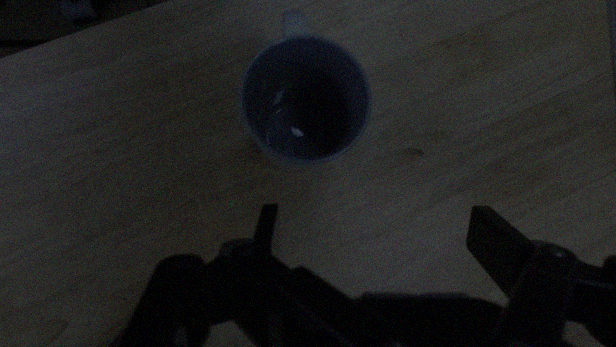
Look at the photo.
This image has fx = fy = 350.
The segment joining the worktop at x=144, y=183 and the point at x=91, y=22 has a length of 93.5 cm.
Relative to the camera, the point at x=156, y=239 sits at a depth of 32.9 cm.
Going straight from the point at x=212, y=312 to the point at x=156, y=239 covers 24.3 cm.
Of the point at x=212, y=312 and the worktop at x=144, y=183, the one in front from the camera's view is the point at x=212, y=312.
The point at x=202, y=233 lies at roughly 33.3 cm from the camera.
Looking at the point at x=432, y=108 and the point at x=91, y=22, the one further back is the point at x=91, y=22.
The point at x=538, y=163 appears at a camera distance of 37.4 cm.
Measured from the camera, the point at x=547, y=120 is 37.9 cm away.
